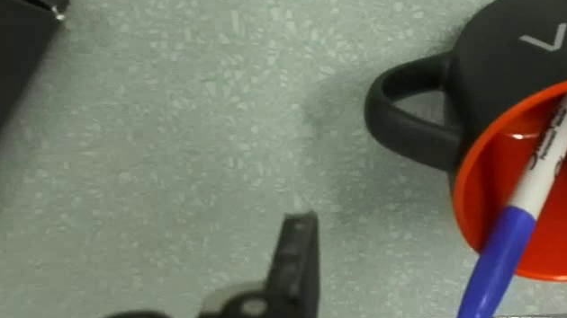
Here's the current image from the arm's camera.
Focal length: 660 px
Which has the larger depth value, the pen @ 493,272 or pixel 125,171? pixel 125,171
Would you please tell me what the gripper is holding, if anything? The gripper doesn't appear to be holding anything.
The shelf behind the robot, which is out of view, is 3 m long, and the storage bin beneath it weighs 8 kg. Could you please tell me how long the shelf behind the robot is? The shelf behind the robot is 3 m long.
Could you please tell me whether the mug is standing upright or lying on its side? Lying on its side
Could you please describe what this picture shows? A dark mug with an orange-red inside lies on a speckled grey surface with a white and blue marker in its opening, while dark gripper parts show at the bottom edge.
